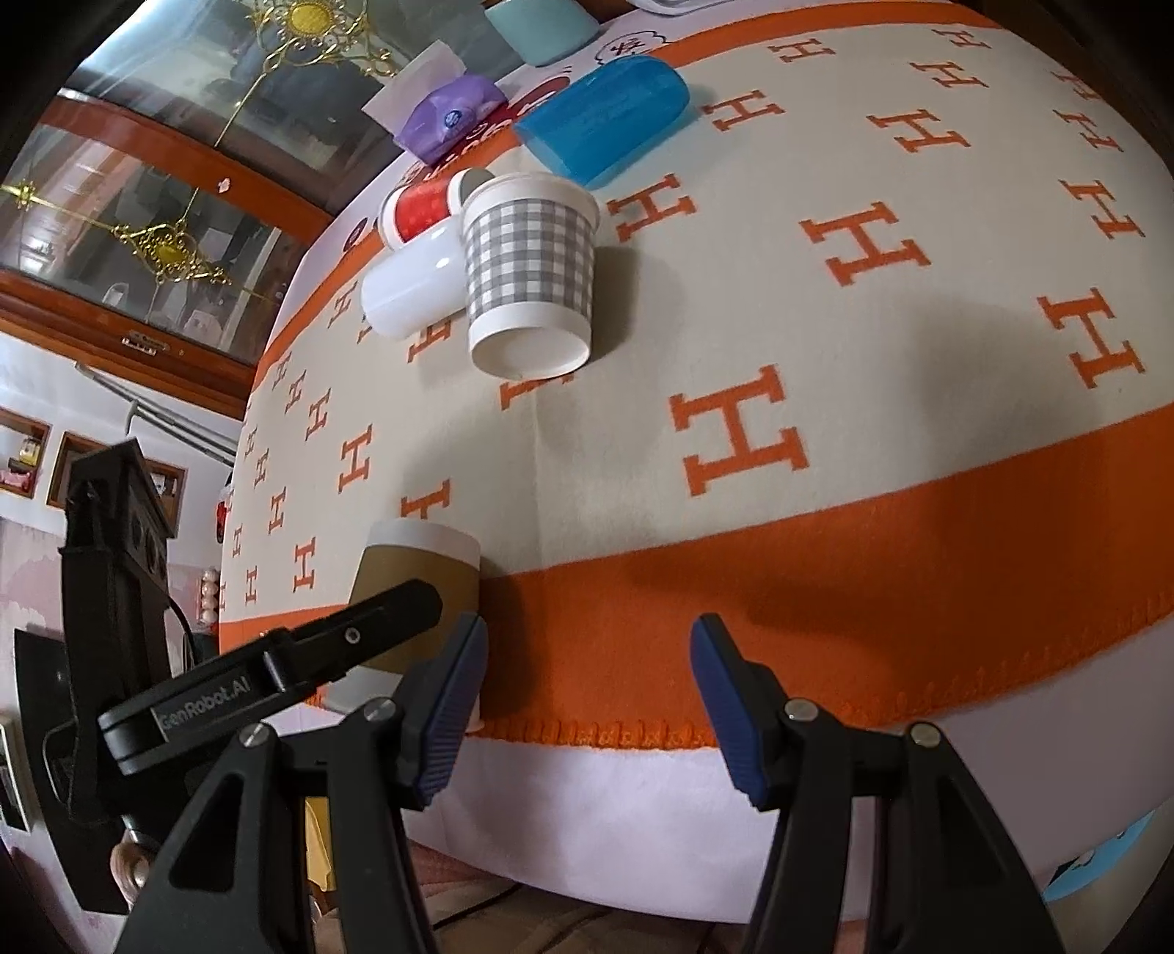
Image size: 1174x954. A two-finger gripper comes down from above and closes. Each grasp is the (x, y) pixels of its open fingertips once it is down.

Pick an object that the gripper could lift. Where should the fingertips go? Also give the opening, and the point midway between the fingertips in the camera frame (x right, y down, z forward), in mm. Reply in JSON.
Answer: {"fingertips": [[464, 283], [604, 200]], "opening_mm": 83, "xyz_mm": [-28, -125, 186]}

